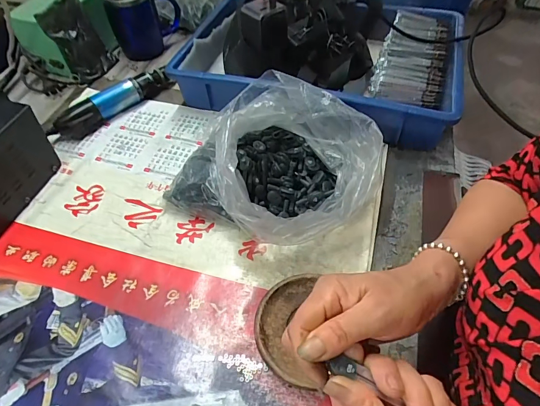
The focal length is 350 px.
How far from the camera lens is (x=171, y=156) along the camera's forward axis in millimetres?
526

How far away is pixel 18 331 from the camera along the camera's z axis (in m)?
0.379

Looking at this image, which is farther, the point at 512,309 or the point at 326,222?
the point at 326,222

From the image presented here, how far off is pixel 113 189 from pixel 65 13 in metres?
0.314

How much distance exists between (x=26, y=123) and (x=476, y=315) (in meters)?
0.534

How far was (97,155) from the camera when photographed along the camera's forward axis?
0.531 metres

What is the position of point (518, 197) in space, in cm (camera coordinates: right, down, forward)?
(23.7, -0.5, 33.6)

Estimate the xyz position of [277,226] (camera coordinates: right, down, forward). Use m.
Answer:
(0.009, 0.025, 0.381)

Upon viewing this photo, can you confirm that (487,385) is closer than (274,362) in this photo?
Yes

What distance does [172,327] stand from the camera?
1.251 ft

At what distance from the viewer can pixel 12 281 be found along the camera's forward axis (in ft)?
1.356

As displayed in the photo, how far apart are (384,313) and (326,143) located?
261mm

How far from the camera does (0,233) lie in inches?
17.79

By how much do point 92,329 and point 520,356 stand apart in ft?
1.261

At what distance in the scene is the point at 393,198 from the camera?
1.532 feet

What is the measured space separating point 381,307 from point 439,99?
1.325 feet

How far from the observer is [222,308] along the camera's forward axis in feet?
1.278

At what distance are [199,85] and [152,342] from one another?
0.363 m

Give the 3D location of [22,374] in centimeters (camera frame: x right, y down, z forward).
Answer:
(-24.8, 17.1, 35.4)

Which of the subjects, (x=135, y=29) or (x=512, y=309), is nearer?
(x=512, y=309)

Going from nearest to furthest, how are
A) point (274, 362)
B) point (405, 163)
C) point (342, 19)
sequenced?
point (274, 362)
point (405, 163)
point (342, 19)

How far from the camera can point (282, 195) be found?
448 millimetres

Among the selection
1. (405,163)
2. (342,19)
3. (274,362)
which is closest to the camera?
(274,362)
